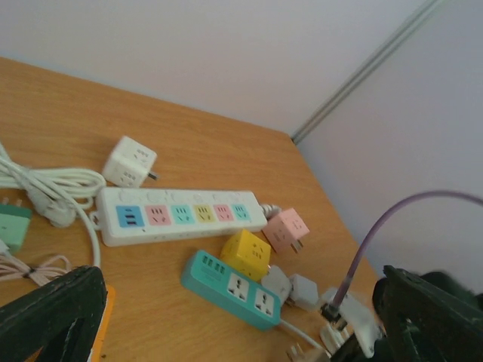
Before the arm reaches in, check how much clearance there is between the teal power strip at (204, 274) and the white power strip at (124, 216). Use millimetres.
30 mm
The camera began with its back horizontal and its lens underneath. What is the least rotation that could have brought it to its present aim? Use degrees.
57°
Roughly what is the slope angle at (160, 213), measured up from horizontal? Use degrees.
0°
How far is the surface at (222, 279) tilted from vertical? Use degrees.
90°
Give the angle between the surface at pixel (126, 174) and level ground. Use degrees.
89°
